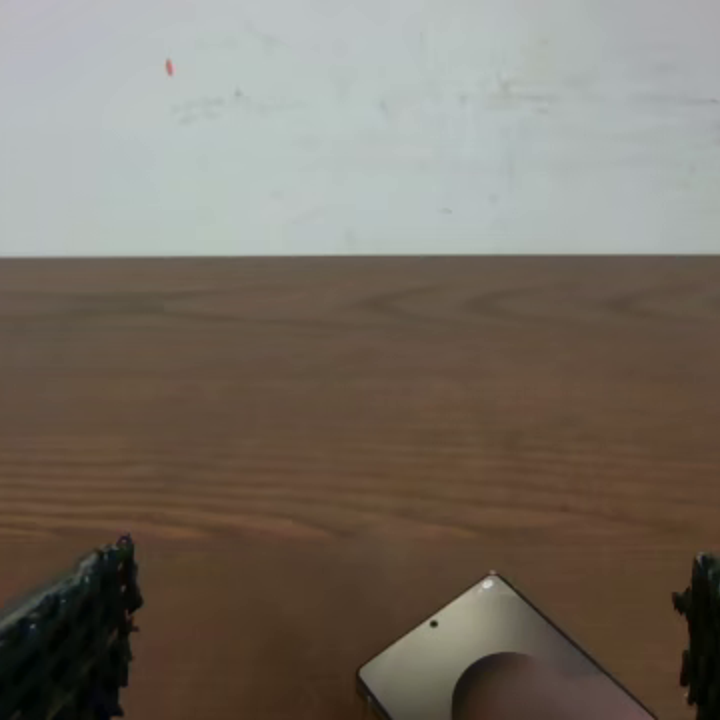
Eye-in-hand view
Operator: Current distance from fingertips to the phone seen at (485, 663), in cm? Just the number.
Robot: 18.2
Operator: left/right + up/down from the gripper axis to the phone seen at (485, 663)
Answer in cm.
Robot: 2.4 right / 14.6 down
